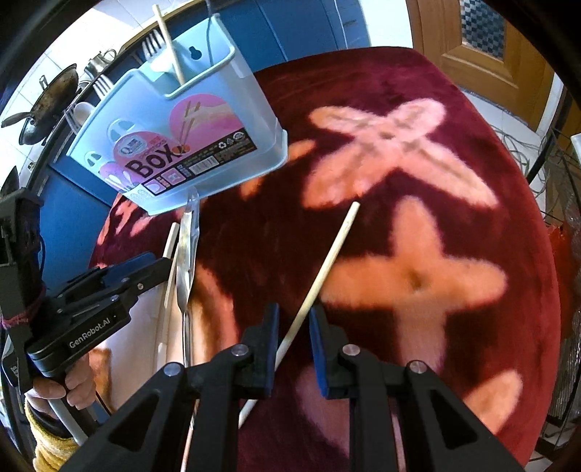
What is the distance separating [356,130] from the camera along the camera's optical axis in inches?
6.43

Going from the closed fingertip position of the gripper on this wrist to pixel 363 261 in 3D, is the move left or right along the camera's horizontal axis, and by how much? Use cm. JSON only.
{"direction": "right", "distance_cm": 4.0}

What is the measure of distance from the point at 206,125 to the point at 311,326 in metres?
0.150

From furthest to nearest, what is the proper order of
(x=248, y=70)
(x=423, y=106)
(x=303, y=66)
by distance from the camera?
(x=303, y=66)
(x=423, y=106)
(x=248, y=70)

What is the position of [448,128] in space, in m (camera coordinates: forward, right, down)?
(0.134, 0.135, -0.106)

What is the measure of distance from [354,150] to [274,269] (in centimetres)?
10.9

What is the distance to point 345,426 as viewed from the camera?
0.091 metres

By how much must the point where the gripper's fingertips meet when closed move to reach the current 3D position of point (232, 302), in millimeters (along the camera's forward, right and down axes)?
(13, -40, -3)

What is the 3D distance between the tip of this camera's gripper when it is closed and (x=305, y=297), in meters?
0.013

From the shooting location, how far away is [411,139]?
141mm

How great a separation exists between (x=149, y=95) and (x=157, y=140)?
0.041 meters

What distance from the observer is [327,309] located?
0.119m

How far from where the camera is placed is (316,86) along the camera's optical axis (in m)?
0.215

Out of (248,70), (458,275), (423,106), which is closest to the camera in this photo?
(458,275)

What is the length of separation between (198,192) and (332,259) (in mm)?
143

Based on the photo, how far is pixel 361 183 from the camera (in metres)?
0.141

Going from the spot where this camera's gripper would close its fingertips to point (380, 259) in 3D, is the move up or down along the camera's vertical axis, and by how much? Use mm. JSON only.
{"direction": "up", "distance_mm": 32}

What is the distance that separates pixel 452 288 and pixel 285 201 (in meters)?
0.124

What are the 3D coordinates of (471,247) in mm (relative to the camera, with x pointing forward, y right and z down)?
(99, 105, -3)

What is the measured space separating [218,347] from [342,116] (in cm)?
21.9

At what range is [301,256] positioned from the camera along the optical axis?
0.137 meters

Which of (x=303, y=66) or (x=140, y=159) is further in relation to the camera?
(x=303, y=66)

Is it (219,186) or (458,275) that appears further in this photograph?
(219,186)

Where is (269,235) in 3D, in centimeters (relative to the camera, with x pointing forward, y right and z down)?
(15.1, -1.4, -1.1)

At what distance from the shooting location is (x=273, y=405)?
10.9 centimetres

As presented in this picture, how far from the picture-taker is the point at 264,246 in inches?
5.87

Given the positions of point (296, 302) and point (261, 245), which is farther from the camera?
point (261, 245)
